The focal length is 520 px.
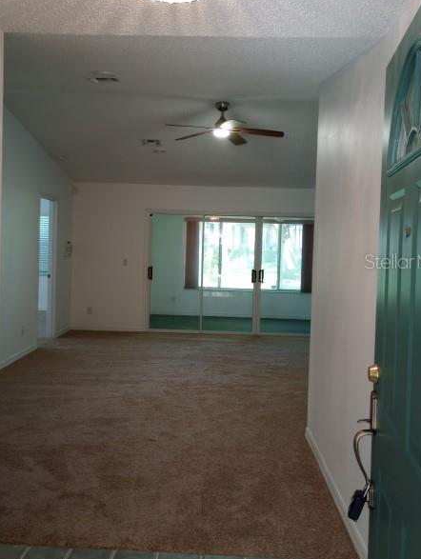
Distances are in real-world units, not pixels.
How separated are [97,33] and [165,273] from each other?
20.5 ft

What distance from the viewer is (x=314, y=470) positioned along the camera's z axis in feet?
10.9

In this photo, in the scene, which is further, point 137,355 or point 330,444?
point 137,355

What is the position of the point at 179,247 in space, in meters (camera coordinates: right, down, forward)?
(-0.51, -0.53, 8.46)

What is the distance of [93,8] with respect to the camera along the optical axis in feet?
6.89

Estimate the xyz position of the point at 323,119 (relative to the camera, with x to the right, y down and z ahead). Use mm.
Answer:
(784, -1113, 3610)

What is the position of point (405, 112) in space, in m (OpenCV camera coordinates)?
(0.51, -0.44, 1.37)

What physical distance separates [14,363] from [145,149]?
3.08 meters

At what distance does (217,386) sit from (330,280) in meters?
2.39

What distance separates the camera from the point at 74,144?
21.4ft

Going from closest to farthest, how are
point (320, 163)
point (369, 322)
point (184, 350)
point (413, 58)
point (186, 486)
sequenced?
point (413, 58) → point (369, 322) → point (186, 486) → point (320, 163) → point (184, 350)

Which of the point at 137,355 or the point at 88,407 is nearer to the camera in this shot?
the point at 88,407

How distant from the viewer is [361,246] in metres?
2.56

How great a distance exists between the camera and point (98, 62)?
2862 millimetres

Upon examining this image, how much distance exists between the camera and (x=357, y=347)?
2.56 m

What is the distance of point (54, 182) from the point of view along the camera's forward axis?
23.7 feet

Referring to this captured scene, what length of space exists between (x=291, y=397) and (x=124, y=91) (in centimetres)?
310

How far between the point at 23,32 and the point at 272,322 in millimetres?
7375

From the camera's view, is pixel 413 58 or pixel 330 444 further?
pixel 330 444

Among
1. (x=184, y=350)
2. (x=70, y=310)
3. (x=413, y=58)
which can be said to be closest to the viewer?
(x=413, y=58)

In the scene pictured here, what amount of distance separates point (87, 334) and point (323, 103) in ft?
18.1

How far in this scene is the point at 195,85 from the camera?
10.8 ft

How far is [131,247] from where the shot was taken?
27.3 feet
